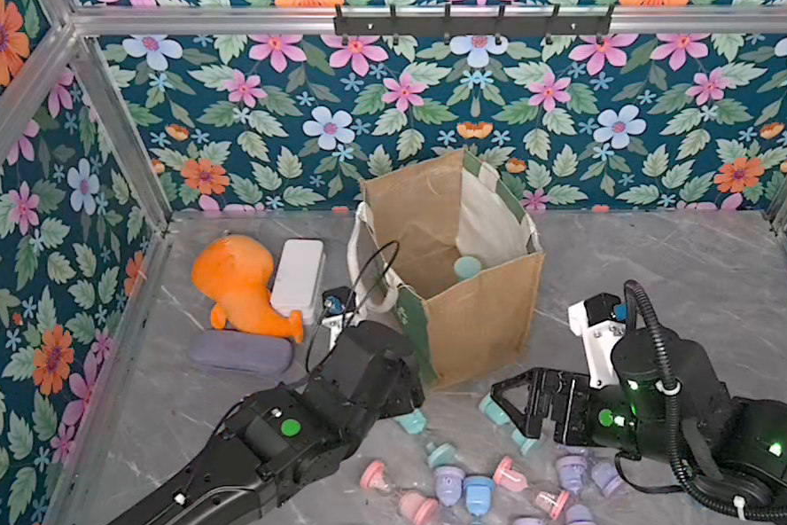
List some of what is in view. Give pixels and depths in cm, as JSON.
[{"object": "purple hourglass", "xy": [448, 480], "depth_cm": 87.0}, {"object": "teal hourglass near bag", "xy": [440, 455], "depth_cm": 89.4}, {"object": "orange plush toy", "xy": [234, 272], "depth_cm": 105.2}, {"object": "white rectangular box", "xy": [301, 264], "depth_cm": 108.6}, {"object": "blue hourglass", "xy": [478, 489], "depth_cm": 87.7}, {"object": "black hook rail", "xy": [556, 26], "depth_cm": 93.4}]
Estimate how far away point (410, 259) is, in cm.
114.0
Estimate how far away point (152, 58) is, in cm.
101.3
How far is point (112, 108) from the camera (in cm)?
105.1
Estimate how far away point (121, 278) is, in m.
1.148
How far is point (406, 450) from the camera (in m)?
0.936
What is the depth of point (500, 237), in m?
1.010
